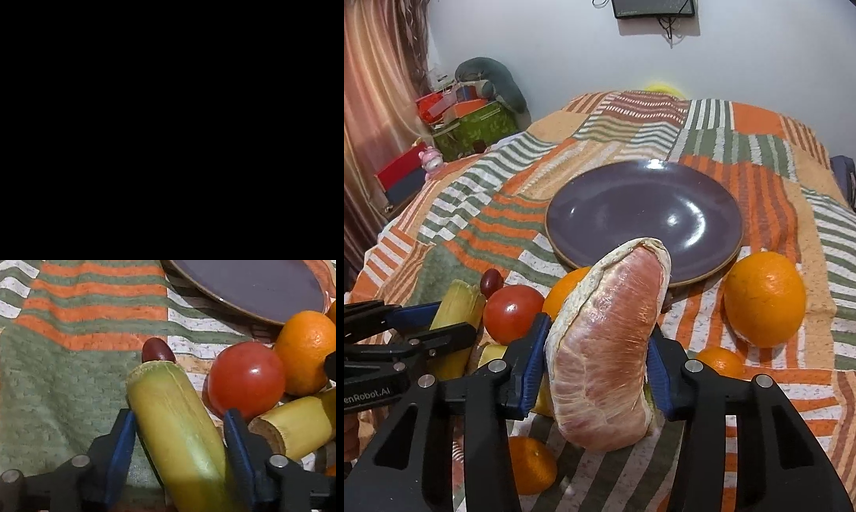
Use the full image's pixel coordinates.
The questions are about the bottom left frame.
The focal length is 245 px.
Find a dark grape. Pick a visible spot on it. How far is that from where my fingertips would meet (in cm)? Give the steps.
Where the fingertips would meet: at (181, 416), depth ≈ 13.1 cm
Dark grape: at (157, 348), depth ≈ 15.1 cm
Forward = object depth − fingertip depth = 15.1 − 13.1 = 2.0 cm
Right of the fingertips ≈ -1.5 cm
Down from the fingertips ≈ -3.7 cm
Straight-line distance = √(forward² + right² + down²) = √(2.0² + (-1.5)² + (-3.7)²) = 4.5 cm
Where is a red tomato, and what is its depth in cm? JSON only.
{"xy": [246, 381], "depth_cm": 13.0}
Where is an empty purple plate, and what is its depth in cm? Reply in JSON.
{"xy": [243, 267], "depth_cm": 24.8}
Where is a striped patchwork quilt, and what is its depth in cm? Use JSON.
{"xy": [42, 295], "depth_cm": 16.7}
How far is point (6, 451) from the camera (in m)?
0.10
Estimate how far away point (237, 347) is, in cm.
14.3
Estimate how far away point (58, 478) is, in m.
0.06
